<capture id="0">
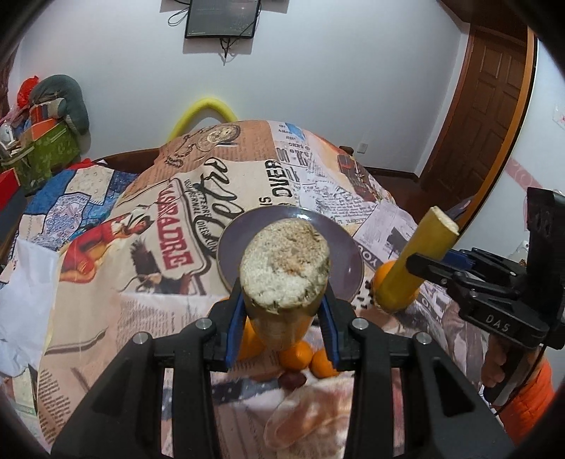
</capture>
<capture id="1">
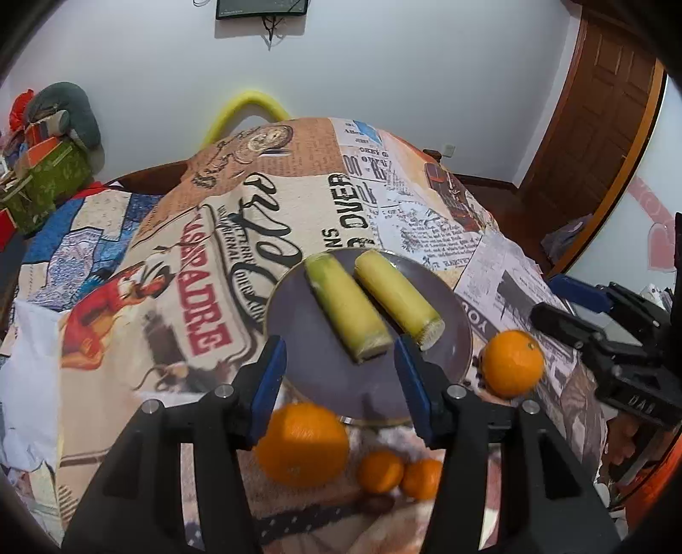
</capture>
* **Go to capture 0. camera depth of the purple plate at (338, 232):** 327 millimeters.
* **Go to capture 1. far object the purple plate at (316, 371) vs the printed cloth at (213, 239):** The printed cloth.
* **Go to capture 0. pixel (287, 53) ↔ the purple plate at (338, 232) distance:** 1306 millimeters.
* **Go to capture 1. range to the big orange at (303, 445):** 128 millimeters.
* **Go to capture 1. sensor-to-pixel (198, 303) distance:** 228 millimeters.
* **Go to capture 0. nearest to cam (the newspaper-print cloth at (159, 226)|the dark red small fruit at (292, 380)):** The dark red small fruit.
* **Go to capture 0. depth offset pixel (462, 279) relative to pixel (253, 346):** -55 millimeters.
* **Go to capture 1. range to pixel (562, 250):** 1222 millimeters.
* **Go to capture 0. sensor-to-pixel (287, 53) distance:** 1037 millimeters.
